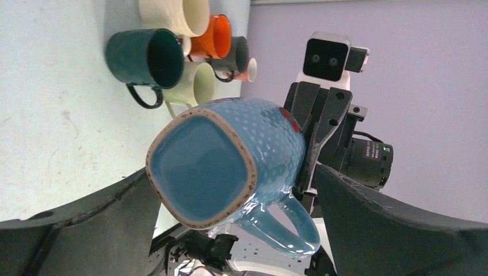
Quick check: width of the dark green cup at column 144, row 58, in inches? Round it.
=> 4 inches.
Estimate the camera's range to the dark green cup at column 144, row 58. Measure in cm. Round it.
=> 33 centimetres.
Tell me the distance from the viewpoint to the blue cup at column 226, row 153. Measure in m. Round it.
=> 0.11 metres.
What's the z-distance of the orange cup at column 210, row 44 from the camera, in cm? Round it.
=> 50 centimetres.
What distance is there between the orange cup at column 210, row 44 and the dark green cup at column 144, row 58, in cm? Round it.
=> 19 centimetres.
